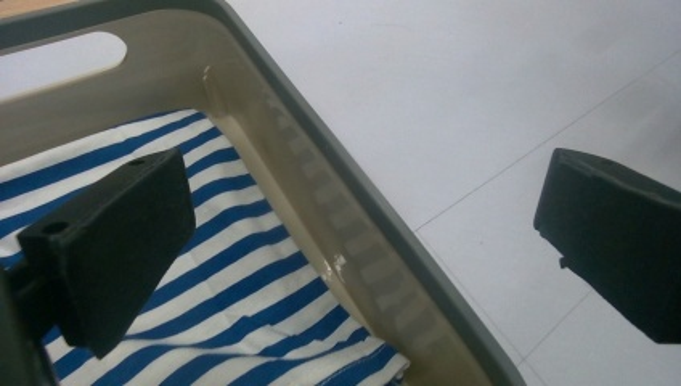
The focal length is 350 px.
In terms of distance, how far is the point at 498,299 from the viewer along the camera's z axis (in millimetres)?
207

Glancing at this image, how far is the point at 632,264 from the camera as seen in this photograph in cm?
6.8

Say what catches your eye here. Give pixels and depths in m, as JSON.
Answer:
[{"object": "striped cloth", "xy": [241, 272], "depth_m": 0.175}]

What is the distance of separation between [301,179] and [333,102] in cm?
10.9

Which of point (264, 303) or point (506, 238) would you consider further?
point (506, 238)

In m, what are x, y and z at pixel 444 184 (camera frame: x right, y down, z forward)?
(0.073, -0.006, 0.245)

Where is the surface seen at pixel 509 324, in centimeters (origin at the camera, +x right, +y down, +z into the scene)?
(9.8, 7.6, 20.1)

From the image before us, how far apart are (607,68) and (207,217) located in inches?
14.97

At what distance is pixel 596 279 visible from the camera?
75 millimetres

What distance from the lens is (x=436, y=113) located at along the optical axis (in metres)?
0.278

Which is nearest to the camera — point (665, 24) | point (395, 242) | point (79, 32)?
point (395, 242)

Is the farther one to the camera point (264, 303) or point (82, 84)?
point (82, 84)

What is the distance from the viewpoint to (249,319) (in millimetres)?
164

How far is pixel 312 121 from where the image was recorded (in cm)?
14.7

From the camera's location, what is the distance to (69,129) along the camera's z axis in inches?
8.20

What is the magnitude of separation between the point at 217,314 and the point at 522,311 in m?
0.171

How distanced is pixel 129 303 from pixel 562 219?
9.4 centimetres

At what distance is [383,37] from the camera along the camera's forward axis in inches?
12.59
